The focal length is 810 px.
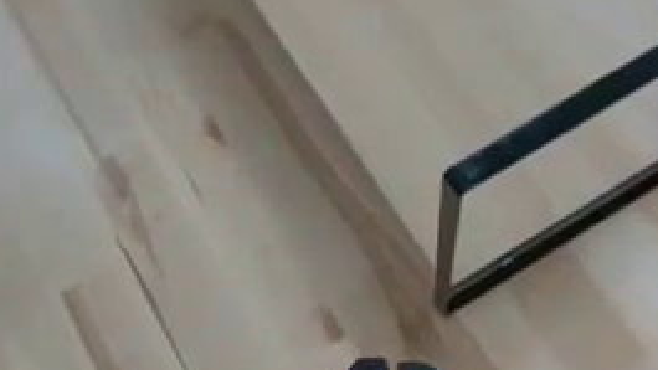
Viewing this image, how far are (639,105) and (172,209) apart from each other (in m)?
0.270

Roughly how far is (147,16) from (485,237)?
277 millimetres

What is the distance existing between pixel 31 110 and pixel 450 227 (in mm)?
325

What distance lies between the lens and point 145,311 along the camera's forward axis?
0.463m

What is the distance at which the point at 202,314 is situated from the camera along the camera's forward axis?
1.504 ft

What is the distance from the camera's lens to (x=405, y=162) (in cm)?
43.5

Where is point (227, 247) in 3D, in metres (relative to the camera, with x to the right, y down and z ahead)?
(-0.059, 0.037, 0.474)

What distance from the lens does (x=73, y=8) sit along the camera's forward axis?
0.557 meters

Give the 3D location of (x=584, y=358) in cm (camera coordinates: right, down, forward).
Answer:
(13.7, 9.3, 42.5)

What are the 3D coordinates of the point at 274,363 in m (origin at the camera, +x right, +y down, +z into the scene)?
(-0.030, 0.099, 0.442)

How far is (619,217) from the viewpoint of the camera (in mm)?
456

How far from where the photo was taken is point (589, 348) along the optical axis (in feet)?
1.403

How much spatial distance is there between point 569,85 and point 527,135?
0.173 meters

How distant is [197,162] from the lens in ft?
1.636

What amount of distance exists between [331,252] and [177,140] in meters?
0.123

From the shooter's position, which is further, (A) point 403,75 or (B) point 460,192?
(A) point 403,75

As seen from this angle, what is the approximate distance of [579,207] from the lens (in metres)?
0.414

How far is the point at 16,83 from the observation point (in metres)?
0.537

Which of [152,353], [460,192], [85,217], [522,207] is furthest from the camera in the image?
[85,217]

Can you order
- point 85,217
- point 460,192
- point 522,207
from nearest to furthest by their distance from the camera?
point 460,192
point 522,207
point 85,217

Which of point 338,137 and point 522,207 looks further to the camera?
point 338,137

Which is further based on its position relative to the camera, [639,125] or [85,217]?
[85,217]

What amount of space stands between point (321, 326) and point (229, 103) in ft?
0.513
